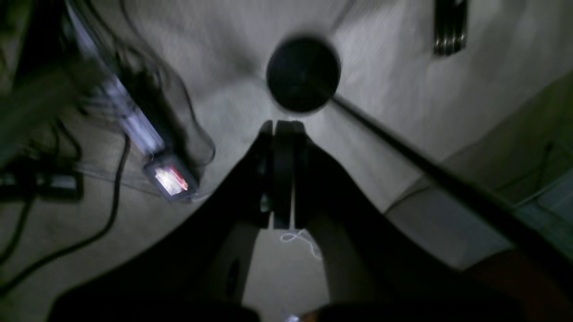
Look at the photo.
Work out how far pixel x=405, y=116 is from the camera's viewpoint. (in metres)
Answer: 0.327
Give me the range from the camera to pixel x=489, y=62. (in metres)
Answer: 0.313
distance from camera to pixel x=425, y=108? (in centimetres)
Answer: 32.7
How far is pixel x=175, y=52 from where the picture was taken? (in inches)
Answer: 9.6
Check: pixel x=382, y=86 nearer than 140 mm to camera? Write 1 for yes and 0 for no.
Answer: 0
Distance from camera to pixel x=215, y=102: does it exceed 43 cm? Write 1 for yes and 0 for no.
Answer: 0
